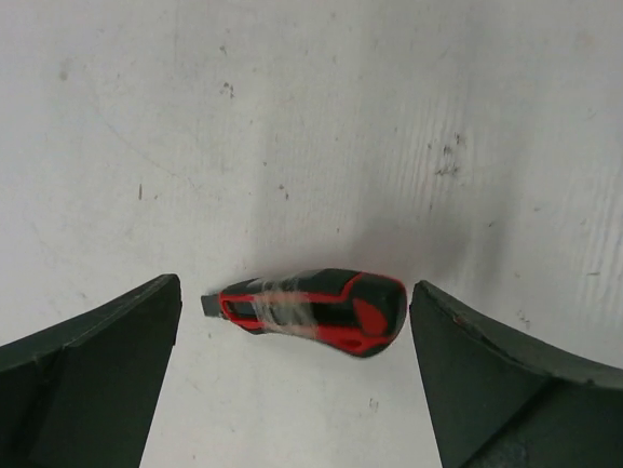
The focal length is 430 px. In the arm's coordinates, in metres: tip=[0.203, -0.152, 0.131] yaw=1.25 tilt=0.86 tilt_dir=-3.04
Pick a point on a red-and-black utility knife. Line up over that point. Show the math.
Red-and-black utility knife: pixel (349, 310)
Where the gripper would land: (337, 270)
Gap right in the picture ≈ 0.010 m
Gap up in the picture ≈ -0.014 m
Picture right, in the arm's axes = (cos(yaw), sin(yaw)) = (cos(1.25), sin(1.25)) = (0.315, 0.949)
Picture up, in the arm's axes = (-sin(yaw), cos(yaw)) = (-0.949, 0.315)
Move = gap right × picture right + gap up × picture up = 0.010 × (0.315, 0.949) + (-0.014) × (-0.949, 0.315) = (0.016, 0.005) m
Target = tip + move = (0.203, -0.152) + (0.016, 0.005) = (0.219, -0.147) m
Distance to move = √(0.016² + 0.005²) = 0.017 m
Lined up to begin with (within 0.02 m)? 0.017 < 0.02, so yes
